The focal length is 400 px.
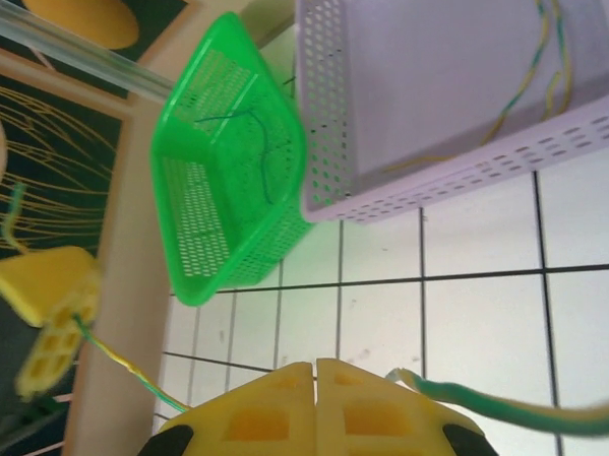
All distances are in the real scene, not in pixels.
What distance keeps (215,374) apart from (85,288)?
1.401 ft

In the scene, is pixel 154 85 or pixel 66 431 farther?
pixel 154 85

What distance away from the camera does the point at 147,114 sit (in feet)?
2.73

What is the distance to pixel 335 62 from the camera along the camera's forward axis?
0.47 meters

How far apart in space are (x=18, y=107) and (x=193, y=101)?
0.30 metres

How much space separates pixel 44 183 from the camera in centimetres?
68.6

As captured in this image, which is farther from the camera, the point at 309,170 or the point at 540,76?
the point at 309,170

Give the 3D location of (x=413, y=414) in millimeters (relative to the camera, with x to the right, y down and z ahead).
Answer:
(18, 31, 66)

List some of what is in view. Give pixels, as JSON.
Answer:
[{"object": "green-and-yellow cable", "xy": [510, 411]}]

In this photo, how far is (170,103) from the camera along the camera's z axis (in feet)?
2.14

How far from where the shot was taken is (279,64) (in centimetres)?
61.4

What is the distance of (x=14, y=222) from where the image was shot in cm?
64.9

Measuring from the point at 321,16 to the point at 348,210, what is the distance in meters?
0.27

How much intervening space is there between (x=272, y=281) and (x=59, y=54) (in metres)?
0.59

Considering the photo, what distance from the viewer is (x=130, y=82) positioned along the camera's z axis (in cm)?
80.0

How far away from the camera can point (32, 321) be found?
0.16 meters

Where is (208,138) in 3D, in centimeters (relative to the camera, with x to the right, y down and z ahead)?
(-16.5, -15.5, 69.8)

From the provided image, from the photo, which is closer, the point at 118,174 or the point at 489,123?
the point at 489,123
